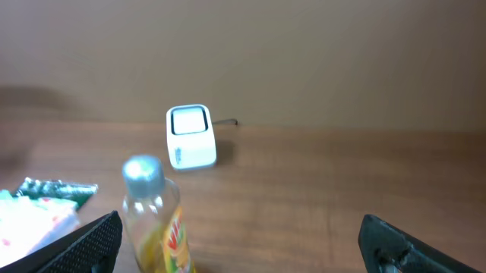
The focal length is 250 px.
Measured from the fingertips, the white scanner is 37.9 centimeters away.
